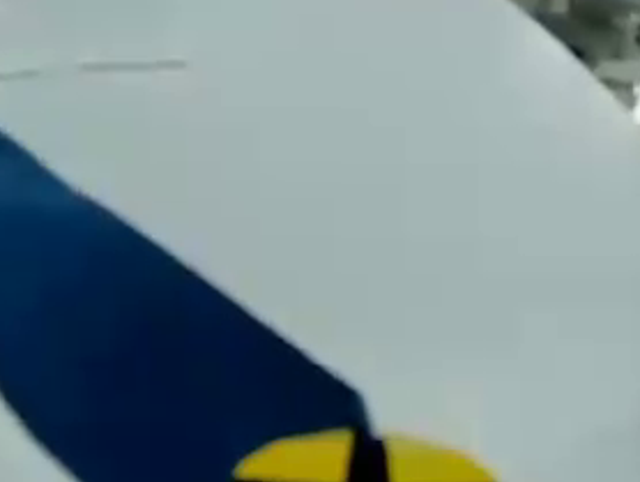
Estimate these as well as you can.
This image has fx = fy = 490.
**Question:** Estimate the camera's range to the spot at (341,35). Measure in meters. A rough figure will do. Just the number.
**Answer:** 0.51

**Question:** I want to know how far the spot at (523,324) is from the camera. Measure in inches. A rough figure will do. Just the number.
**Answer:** 9

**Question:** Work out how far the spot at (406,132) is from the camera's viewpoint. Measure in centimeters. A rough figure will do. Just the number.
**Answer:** 35

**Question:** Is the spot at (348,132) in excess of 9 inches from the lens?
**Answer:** Yes

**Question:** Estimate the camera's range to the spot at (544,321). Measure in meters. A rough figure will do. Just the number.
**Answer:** 0.22

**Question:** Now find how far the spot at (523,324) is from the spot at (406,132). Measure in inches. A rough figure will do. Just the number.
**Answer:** 7

